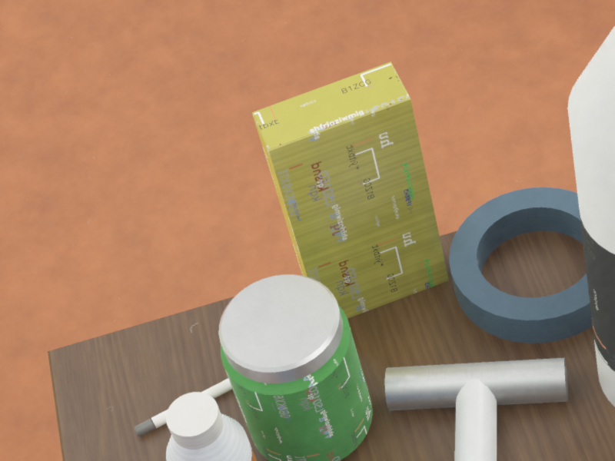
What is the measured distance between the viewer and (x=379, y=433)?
106.0cm

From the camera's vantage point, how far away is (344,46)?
229.7 cm

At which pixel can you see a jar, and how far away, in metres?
(295, 369), 0.976 metres

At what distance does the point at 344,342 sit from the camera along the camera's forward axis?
100.0 cm

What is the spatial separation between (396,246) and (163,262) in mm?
1041

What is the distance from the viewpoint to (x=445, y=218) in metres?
2.060

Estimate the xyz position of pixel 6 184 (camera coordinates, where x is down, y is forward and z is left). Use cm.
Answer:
(-6.1, 224.9, 39.6)

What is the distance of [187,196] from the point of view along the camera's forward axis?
2.169 metres

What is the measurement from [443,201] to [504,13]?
0.337 meters

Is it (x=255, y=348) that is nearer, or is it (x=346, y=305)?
(x=255, y=348)

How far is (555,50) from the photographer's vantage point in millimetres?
2213

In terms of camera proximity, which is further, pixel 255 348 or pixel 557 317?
pixel 557 317

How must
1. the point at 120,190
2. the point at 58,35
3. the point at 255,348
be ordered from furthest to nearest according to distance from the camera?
the point at 58,35
the point at 120,190
the point at 255,348

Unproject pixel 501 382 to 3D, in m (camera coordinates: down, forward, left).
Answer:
(0.092, 1.038, -0.118)

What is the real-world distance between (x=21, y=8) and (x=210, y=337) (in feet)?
4.753

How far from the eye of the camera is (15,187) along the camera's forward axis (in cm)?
224.2

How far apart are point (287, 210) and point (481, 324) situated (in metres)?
0.154

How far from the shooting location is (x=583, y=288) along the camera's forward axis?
1073 mm
